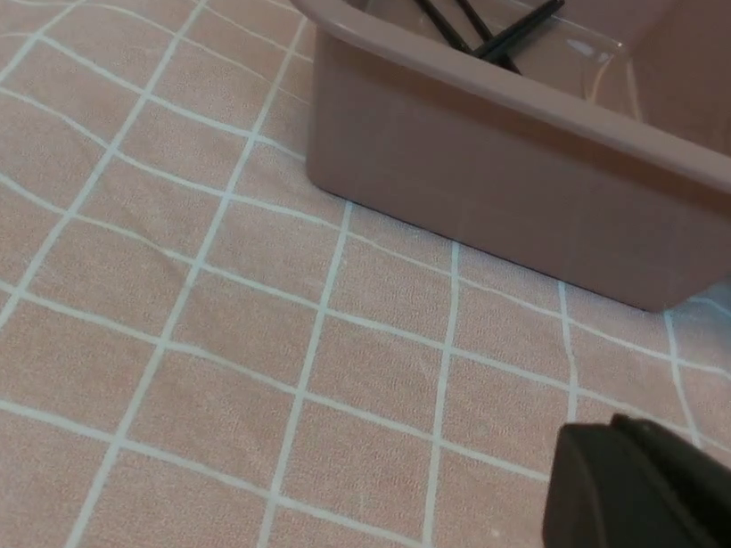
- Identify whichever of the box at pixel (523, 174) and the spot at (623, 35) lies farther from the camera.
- The spot at (623, 35)
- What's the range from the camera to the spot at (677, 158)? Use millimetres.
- About 264 millimetres
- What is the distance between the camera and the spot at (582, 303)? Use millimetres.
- About 340 millimetres
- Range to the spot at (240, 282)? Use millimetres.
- About 280 millimetres
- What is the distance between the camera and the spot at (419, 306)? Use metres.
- About 0.304 metres
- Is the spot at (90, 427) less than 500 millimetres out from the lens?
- Yes
